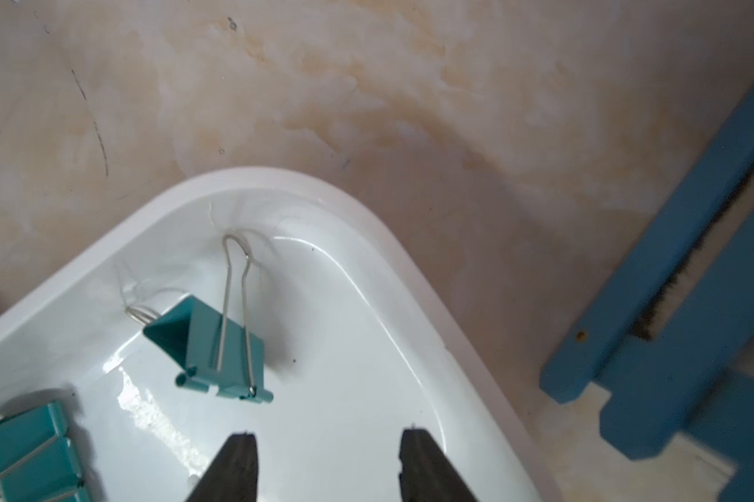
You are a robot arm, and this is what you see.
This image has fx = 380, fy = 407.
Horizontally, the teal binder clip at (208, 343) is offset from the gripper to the left.
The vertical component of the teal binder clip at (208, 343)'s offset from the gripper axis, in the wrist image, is 0.2 inches up.
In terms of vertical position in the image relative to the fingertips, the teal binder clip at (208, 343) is further up.
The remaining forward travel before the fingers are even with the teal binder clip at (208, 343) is 1.4 inches.
